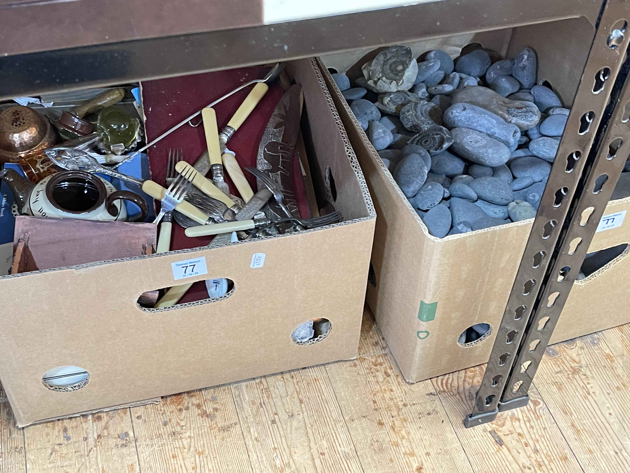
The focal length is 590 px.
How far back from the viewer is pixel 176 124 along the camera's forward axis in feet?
3.41

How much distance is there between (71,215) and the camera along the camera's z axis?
0.85m

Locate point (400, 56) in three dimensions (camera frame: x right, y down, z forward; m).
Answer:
(0.16, -0.33, 1.08)

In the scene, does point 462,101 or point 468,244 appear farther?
point 462,101

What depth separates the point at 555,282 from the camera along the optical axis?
0.72 meters

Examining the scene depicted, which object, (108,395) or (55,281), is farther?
(108,395)

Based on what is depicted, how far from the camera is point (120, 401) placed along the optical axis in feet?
2.99

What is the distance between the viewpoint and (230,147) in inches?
40.6

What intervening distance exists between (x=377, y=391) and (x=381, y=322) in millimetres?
124

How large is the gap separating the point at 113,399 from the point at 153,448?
0.32 ft

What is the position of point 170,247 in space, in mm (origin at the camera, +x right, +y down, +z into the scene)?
(-219, 17, 901)

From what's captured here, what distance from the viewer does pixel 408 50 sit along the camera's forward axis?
1.09 meters

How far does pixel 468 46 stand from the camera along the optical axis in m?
1.23

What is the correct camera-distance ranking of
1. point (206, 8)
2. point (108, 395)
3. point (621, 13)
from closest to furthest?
point (206, 8)
point (621, 13)
point (108, 395)

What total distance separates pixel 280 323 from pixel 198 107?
432 millimetres

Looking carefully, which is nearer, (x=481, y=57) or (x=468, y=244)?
(x=468, y=244)

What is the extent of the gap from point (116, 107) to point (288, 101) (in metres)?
0.30

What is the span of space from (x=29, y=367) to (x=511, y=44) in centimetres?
107

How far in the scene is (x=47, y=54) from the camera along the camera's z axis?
37cm

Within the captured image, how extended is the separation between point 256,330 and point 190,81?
1.64 ft

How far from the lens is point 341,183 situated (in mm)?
937

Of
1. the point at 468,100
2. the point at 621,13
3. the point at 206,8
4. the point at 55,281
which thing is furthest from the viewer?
the point at 468,100

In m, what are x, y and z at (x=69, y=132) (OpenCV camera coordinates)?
(-0.42, -0.18, 1.01)
